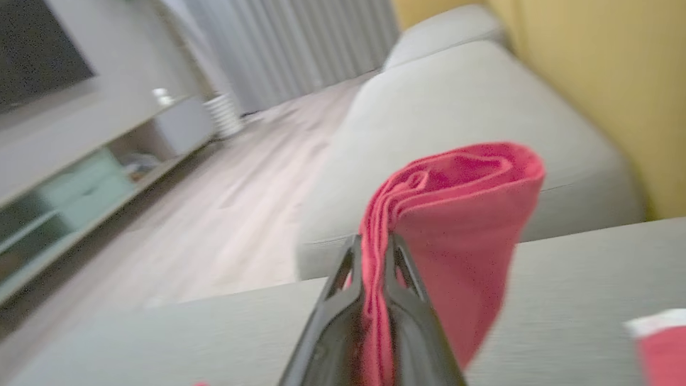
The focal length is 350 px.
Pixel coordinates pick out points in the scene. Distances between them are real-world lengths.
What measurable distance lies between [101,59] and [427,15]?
7.742 feet

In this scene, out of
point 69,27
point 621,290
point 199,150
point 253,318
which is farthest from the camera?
point 199,150

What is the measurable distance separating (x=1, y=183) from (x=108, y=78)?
1.10 meters

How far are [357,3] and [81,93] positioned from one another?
7.623 feet

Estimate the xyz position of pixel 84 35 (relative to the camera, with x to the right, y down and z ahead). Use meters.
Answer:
(-1.822, -1.109, 2.622)

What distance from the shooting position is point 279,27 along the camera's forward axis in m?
3.60

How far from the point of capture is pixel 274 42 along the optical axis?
3688 mm

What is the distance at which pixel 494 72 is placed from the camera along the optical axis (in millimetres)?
886

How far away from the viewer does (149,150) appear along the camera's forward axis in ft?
9.05

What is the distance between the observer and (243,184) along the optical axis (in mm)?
2121

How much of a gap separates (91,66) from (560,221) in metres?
3.12

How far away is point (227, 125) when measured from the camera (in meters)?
3.41

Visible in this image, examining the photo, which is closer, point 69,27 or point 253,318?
point 253,318

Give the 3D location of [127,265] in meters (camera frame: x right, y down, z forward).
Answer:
(-1.062, 0.358, 1.771)

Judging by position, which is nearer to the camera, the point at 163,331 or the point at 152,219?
the point at 163,331

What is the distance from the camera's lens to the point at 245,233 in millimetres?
1537

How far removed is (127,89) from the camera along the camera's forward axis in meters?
2.84

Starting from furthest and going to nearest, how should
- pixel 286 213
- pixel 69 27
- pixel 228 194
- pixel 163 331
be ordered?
pixel 69 27 > pixel 228 194 > pixel 286 213 > pixel 163 331

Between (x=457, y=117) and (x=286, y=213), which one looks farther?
(x=286, y=213)

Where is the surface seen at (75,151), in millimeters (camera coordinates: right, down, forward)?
(-1722, -265, 2369)

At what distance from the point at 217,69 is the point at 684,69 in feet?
13.39

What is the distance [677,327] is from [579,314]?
0.07 meters

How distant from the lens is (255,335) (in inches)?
15.01
